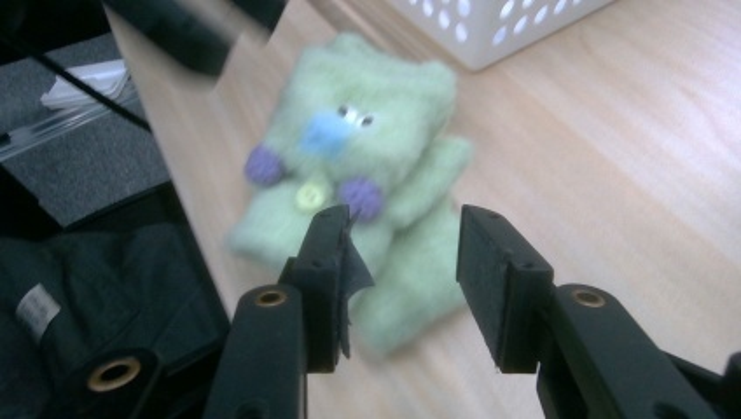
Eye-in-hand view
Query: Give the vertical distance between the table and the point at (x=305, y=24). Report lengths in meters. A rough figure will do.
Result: 0.00 m
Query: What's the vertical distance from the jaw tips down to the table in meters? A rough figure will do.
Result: 0.06 m
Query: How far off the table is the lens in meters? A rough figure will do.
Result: 0.16 m
